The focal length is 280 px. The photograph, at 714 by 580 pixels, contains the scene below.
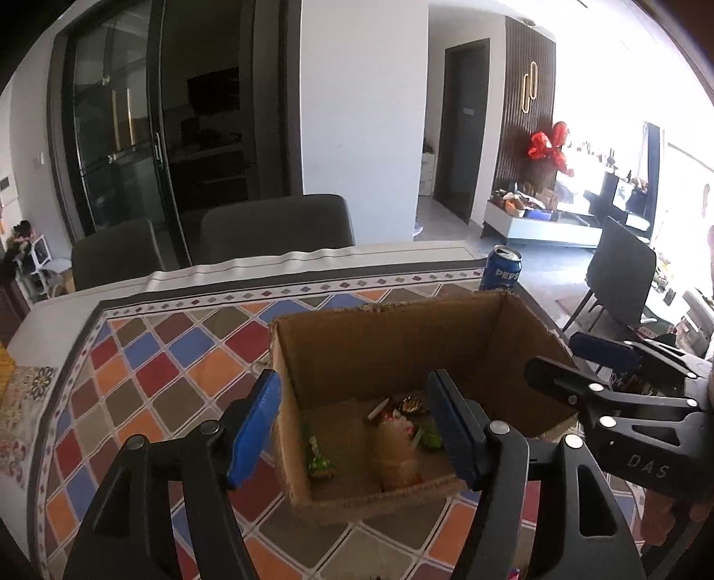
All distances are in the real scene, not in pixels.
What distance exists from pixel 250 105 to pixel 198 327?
1.291m

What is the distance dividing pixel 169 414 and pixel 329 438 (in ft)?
0.702

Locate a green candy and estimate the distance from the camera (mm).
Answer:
[319, 464], 236 mm

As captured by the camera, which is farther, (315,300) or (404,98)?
(404,98)

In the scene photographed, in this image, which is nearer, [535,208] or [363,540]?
[363,540]

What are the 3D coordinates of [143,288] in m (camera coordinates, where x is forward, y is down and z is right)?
(0.494, -0.034, -0.481)

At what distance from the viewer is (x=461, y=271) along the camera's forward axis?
0.552m

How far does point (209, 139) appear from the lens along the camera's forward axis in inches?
98.09

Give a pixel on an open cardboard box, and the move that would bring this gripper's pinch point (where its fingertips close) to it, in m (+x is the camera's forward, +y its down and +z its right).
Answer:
(393,338), offset (0.115, -0.003, 0.036)

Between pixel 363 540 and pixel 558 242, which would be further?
pixel 558 242

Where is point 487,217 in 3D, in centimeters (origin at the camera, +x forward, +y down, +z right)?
(222.7, -78.8, 122.7)

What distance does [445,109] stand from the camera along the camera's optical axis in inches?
100.84

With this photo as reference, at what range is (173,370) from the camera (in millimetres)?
334

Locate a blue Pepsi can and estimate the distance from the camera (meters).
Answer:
[499, 270], 0.396 meters

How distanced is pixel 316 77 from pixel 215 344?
114.8 cm

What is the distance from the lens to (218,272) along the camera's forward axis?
53.9 centimetres

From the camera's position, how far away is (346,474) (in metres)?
0.237

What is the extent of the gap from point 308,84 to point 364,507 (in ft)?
4.323

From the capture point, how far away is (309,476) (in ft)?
0.756

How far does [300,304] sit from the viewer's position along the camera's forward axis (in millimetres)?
458

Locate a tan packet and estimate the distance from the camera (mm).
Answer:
[395,451], 227 mm
